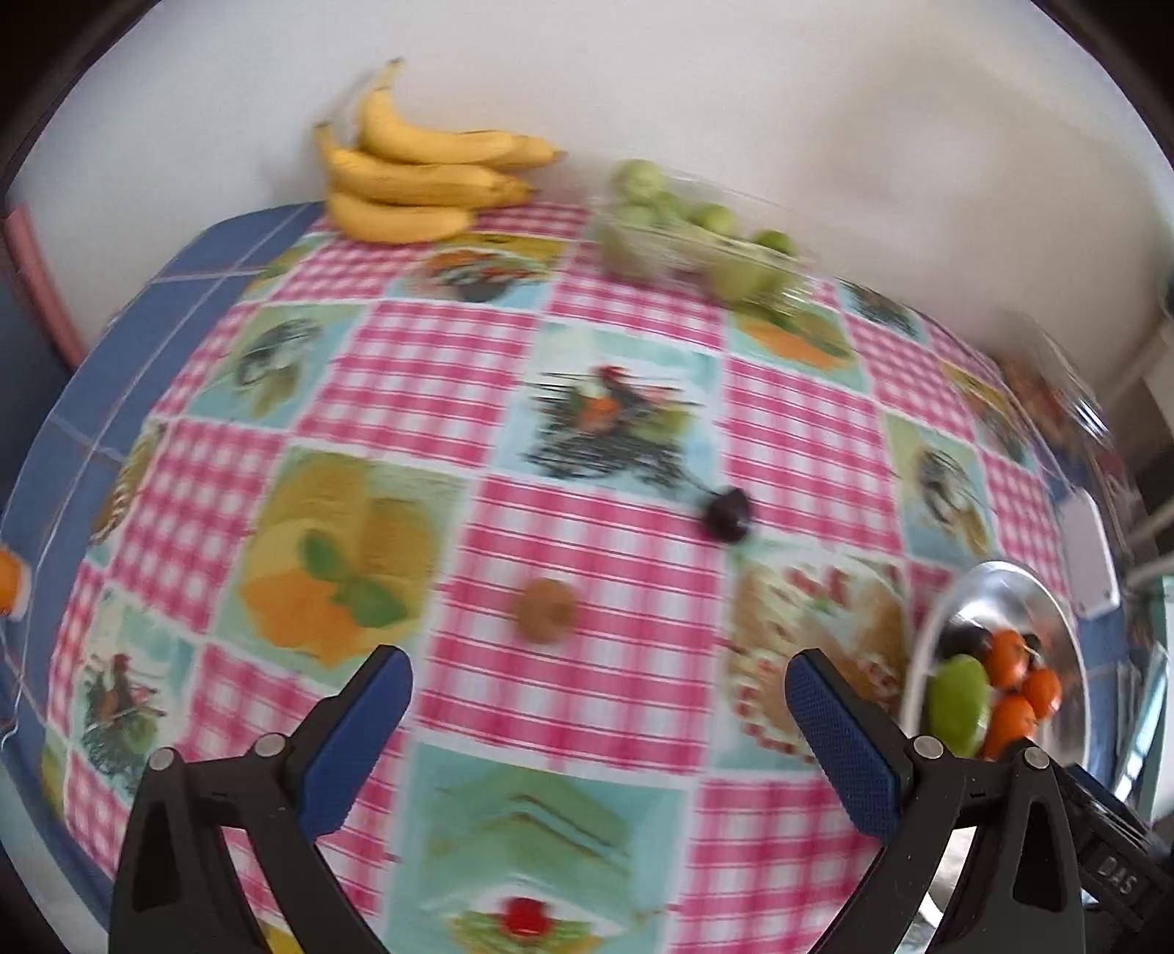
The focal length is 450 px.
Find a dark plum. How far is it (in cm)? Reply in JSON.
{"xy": [728, 514], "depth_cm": 19.9}
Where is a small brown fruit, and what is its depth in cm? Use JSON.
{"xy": [543, 610], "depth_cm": 16.7}
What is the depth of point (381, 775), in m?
0.15
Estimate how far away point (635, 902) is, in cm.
13.2
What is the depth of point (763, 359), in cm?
27.5
